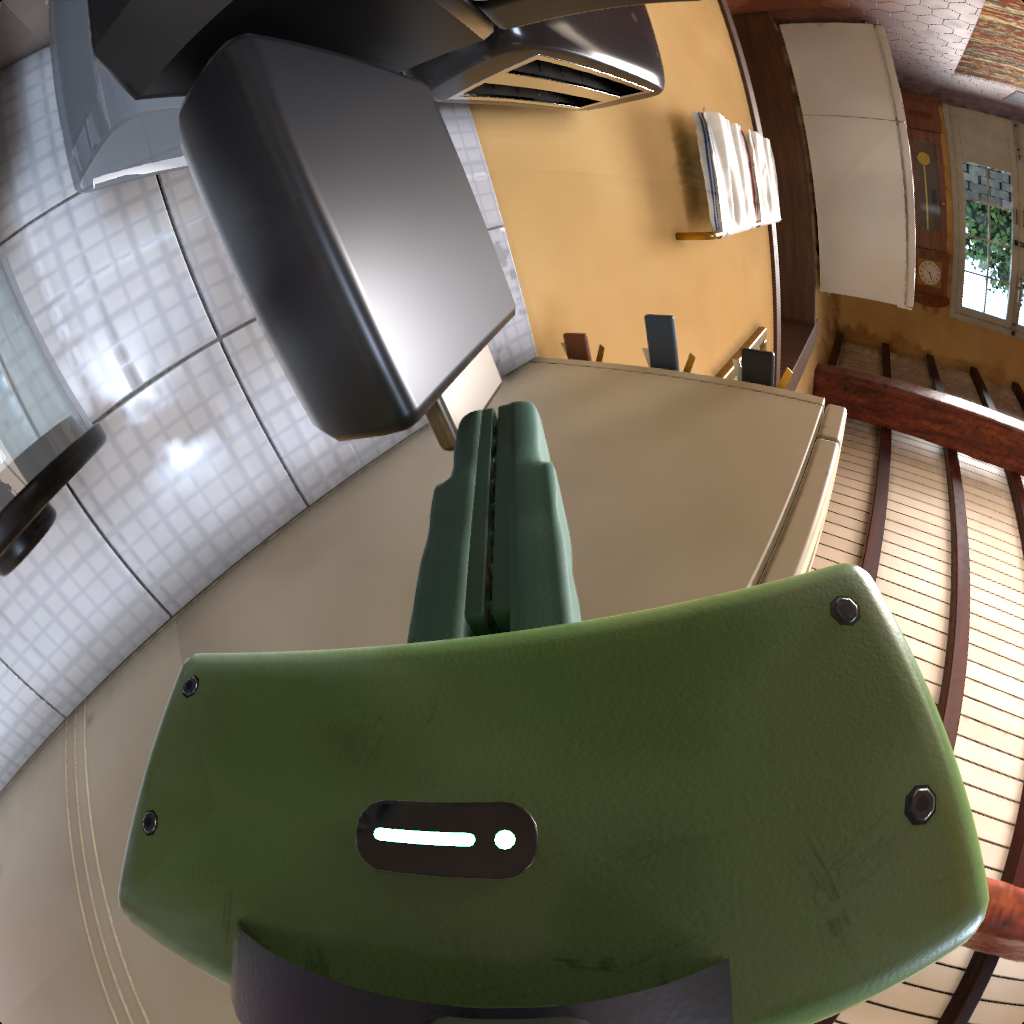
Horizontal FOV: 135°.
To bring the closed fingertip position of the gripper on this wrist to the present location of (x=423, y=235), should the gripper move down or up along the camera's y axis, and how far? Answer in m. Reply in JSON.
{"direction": "up", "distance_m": 0.058}

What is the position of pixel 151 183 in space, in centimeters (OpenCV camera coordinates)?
(-25.3, -23.0, 16.6)

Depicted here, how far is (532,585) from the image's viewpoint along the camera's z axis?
0.070 meters

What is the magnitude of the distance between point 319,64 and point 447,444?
0.143 m

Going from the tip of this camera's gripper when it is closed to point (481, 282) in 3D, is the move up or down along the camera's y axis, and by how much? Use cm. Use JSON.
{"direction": "up", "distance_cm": 6.1}

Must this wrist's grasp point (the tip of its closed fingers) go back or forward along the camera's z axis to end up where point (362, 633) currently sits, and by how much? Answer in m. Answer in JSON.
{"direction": "forward", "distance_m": 0.079}

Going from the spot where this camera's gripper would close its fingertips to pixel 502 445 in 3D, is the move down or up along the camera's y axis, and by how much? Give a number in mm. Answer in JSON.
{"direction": "down", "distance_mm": 19}

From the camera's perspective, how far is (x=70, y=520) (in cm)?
19.8

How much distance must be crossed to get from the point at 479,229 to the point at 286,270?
10.8 cm

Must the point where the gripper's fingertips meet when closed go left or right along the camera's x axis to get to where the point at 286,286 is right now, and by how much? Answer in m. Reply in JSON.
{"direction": "left", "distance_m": 0.058}

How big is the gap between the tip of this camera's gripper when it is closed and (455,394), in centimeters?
2.5

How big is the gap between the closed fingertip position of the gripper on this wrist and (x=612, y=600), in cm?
10.8

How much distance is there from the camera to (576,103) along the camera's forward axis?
1.160 ft

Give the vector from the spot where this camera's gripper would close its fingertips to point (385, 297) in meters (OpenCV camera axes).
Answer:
(-0.032, -0.024, -0.037)

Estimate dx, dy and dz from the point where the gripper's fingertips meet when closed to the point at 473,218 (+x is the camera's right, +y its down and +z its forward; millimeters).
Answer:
(-15, -95, 20)

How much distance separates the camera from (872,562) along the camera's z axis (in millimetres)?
1582

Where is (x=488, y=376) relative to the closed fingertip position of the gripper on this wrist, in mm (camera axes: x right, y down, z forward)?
(-8, -24, 41)

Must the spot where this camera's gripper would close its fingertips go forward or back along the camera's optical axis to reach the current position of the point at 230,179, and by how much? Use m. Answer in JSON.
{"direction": "back", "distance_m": 0.067}

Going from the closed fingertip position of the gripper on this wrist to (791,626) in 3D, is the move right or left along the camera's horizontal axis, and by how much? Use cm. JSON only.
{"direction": "right", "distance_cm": 3.3}

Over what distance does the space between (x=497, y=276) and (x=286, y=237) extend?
0.115m
